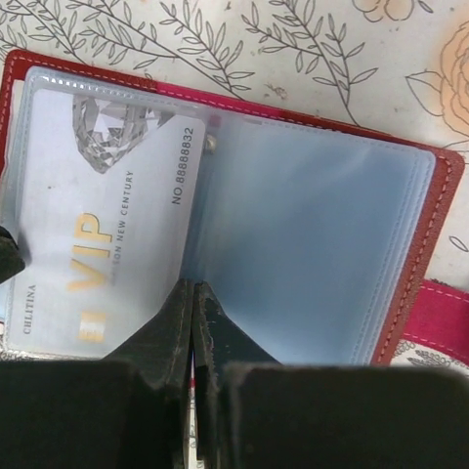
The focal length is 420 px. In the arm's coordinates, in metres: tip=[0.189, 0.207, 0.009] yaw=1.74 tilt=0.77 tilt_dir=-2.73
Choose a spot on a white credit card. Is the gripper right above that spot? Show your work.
White credit card: at (112, 156)
Going straight down, the gripper lands at: (197, 287)
Offset right in the picture ≈ -0.025 m
Offset up in the picture ≈ 0.046 m
Picture right, in the arm's axes = (cos(yaw), sin(yaw)) = (cos(1.74), sin(1.74)) = (-0.168, 0.986)
Picture up, in the arm's axes = (-sin(yaw), cos(yaw)) = (-0.986, -0.168)
Move = offset right × picture right + offset up × picture up = -0.025 × (-0.168, 0.986) + 0.046 × (-0.986, -0.168) = (-0.041, -0.032) m
Goal = tip + move = (0.189, 0.207) + (-0.041, -0.032) = (0.148, 0.175) m
Distance to move = √((-0.041)² + (-0.032)²) = 0.052 m
Lined up (within 0.02 m)? 0.052 ≥ 0.02, so no
